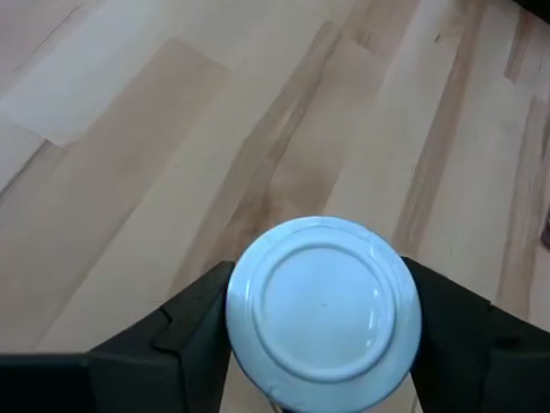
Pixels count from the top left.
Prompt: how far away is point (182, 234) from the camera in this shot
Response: 188 millimeters

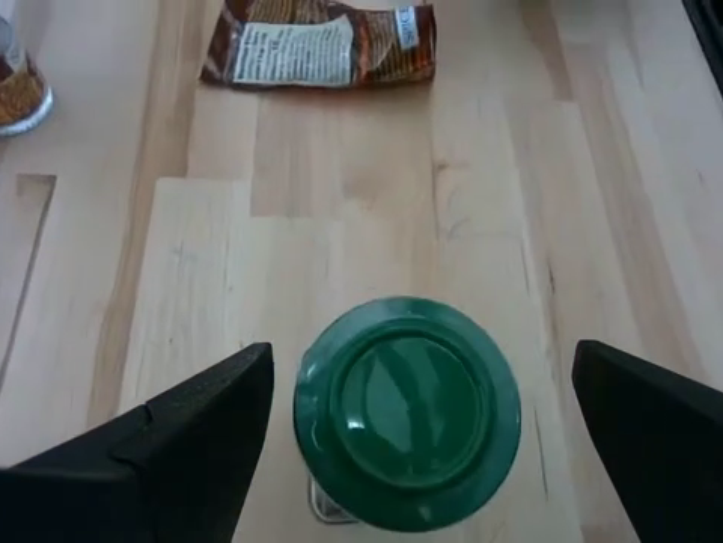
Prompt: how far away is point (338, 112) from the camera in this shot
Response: 255 millimeters

